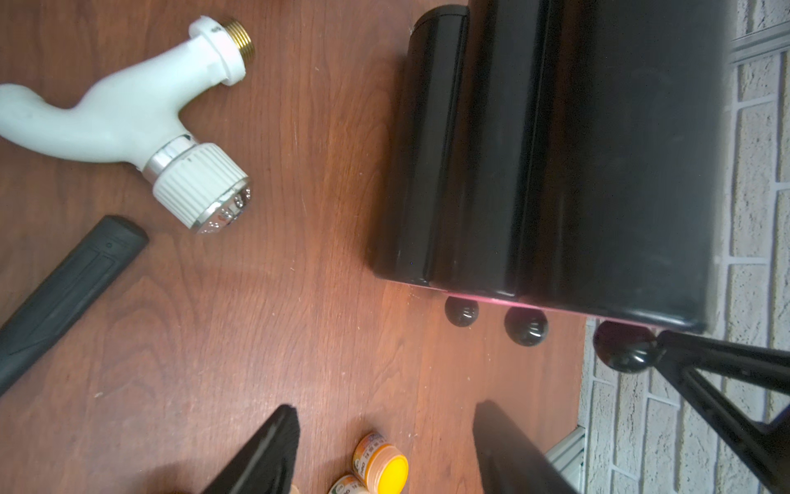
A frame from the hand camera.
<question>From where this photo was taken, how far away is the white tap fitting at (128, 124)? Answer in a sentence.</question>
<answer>The depth at the white tap fitting at (128, 124) is 11.6 cm.</answer>
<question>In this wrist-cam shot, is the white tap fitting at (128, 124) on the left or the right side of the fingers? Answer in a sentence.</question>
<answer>Relative to the end effector, the white tap fitting at (128, 124) falls on the left.</answer>
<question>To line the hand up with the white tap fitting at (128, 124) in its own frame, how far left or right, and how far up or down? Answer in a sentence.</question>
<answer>The sideways and vertical offset from the gripper's axis to the white tap fitting at (128, 124) is 11.0 cm to the left and 8.1 cm up.</answer>
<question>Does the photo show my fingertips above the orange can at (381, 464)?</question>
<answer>Yes.</answer>
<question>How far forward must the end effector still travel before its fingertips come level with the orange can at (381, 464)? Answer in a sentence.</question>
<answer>Measured along the approach axis, the fingertips are short of the orange can at (381, 464) by 5.7 cm.</answer>
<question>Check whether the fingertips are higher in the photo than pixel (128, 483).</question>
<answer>Yes.</answer>
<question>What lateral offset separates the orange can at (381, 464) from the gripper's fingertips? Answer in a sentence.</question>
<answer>Centering the tool tip on the orange can at (381, 464) calls for a sideways translation of 0.6 cm to the left.</answer>
